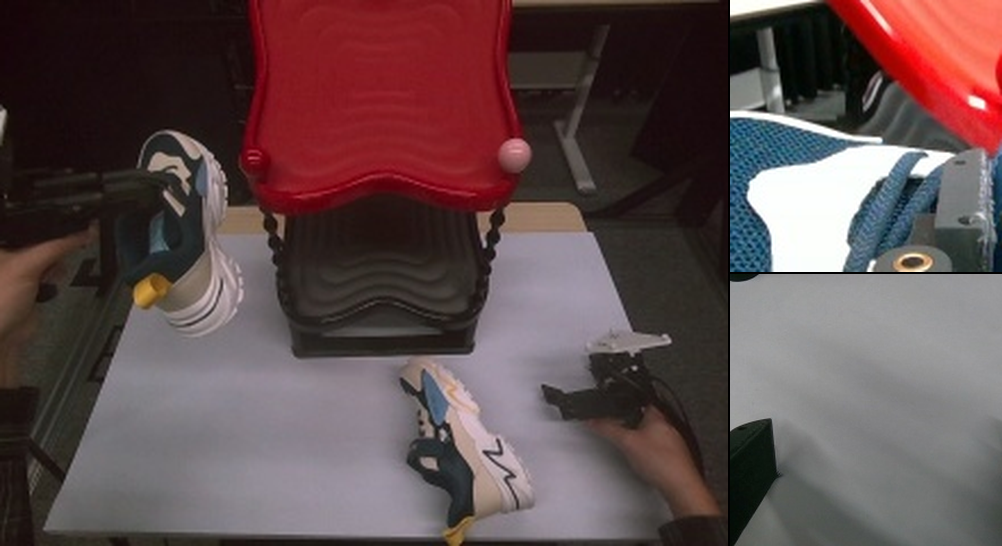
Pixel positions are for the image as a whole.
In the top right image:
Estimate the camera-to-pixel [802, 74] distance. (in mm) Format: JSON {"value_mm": 2580}
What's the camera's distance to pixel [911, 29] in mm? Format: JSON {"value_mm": 225}
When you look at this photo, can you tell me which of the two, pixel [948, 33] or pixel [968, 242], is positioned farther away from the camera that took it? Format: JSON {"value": "pixel [948, 33]"}
